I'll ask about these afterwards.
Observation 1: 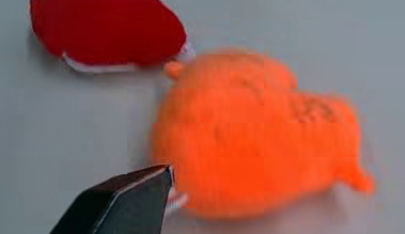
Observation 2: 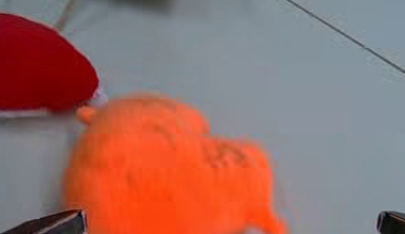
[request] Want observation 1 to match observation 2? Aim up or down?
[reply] up
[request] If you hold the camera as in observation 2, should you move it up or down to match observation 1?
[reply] down
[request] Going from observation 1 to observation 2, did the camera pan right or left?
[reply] right
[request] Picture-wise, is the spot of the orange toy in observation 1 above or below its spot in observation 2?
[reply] above
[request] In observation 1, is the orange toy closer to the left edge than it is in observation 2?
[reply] no
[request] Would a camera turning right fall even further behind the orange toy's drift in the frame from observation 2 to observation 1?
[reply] no
